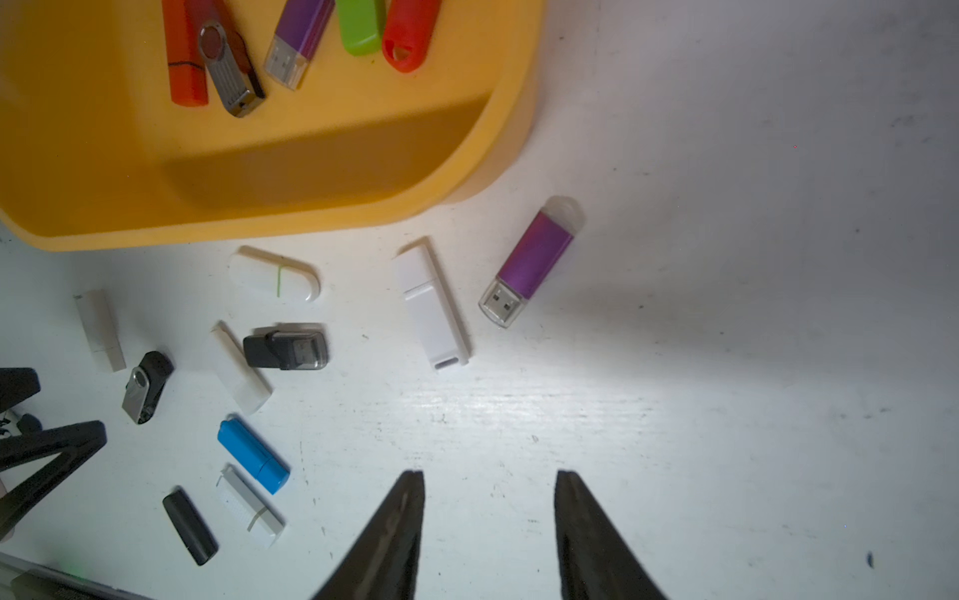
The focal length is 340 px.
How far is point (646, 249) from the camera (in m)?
0.13
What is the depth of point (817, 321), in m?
0.12
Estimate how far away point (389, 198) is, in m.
0.09
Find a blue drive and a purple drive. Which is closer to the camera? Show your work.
Blue drive: pixel (235, 436), depth: about 20.5 cm
Purple drive: pixel (294, 59), depth: about 15.0 cm
Comparison: 15.0 < 20.5
Answer: purple drive
